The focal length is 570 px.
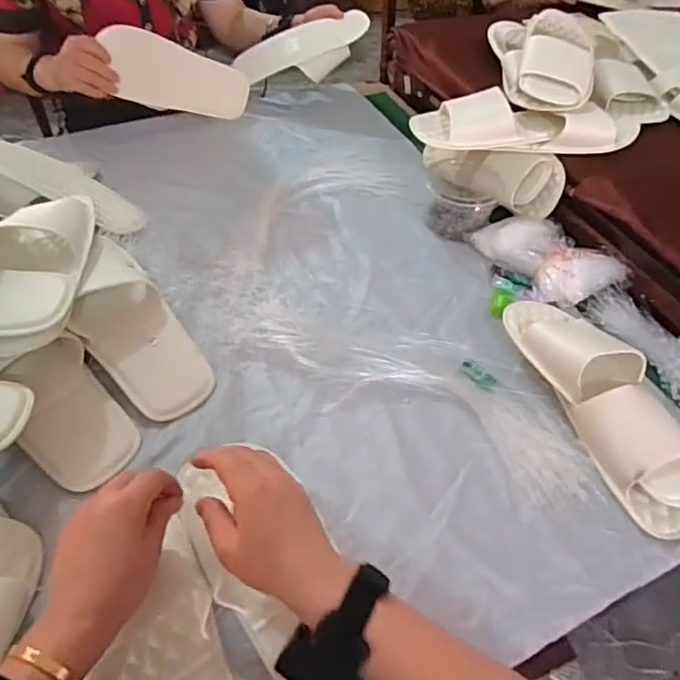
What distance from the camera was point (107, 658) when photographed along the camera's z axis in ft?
1.55

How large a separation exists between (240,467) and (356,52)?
260.0 cm

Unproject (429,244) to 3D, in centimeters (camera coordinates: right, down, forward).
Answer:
(13.0, -14.0, 81.8)

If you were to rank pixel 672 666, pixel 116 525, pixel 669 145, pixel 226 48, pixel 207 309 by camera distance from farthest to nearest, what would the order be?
pixel 226 48
pixel 672 666
pixel 669 145
pixel 207 309
pixel 116 525

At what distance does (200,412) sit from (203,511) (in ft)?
0.66

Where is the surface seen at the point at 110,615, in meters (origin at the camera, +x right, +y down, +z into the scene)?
(-0.152, 0.182, 0.399)

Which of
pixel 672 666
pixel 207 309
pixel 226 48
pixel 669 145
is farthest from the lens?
pixel 226 48

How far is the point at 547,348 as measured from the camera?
636mm

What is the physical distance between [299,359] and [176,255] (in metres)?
0.24

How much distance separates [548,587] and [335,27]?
3.019ft

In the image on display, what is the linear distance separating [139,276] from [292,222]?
0.761 feet

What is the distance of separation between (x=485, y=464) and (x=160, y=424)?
34.2 cm

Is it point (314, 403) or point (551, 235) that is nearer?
point (314, 403)

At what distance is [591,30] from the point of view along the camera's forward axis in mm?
981

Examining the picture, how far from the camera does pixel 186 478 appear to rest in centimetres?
57.9

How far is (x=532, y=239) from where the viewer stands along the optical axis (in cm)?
76.3

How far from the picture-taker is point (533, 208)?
0.82m

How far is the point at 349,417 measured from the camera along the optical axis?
2.092ft

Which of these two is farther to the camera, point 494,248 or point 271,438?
point 494,248

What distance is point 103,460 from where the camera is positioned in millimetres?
577

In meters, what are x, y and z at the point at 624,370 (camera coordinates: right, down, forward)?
(0.312, 0.032, 0.629)

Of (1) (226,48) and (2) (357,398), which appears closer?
(2) (357,398)

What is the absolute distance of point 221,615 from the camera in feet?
1.67
